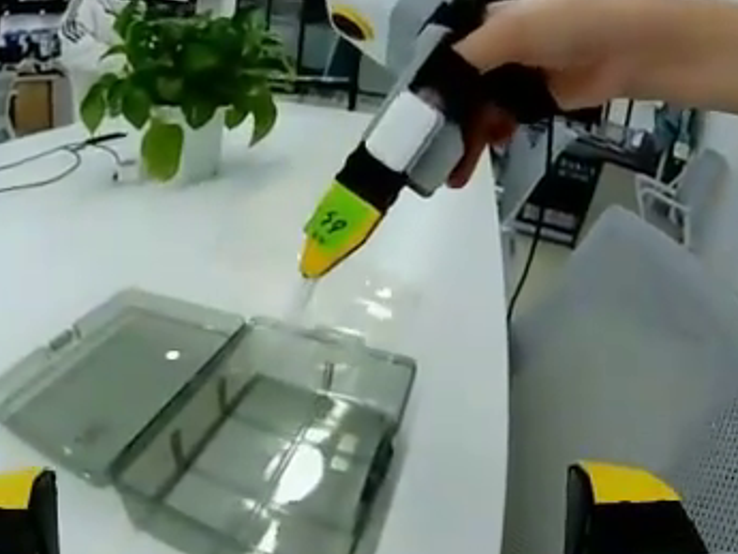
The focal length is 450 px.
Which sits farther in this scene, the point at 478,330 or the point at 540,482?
the point at 478,330

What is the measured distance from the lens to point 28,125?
10.793 feet

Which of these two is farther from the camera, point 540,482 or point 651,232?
point 651,232

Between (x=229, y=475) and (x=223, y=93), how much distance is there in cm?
56.7

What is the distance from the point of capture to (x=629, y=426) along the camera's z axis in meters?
0.230

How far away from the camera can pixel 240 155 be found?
894 mm

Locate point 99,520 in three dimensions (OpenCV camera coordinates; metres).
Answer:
(-0.135, 0.129, 0.178)

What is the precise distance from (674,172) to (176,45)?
2869 mm

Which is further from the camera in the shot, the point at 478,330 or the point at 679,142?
the point at 679,142

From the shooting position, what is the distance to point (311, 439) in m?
0.267

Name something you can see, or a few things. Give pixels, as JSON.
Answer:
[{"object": "pale mesh-backed office chair", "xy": [726, 431]}]

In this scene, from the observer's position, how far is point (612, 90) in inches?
7.70

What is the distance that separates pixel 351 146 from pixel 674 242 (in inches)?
36.40

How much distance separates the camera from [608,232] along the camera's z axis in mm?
354

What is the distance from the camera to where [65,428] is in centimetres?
19.7

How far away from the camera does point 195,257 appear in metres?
0.455

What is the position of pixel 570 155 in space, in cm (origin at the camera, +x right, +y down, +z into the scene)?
(134.0, -78.5, 268.8)

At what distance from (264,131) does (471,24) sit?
1.819 feet
